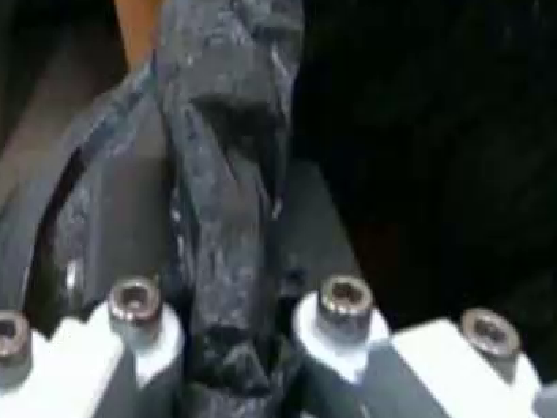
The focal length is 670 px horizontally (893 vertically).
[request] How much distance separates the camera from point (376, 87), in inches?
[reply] ~8.1 inches
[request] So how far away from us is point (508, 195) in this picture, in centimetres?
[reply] ~22.5 centimetres
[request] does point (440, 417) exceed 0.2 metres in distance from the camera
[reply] No
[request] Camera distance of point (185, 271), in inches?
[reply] ~3.9 inches
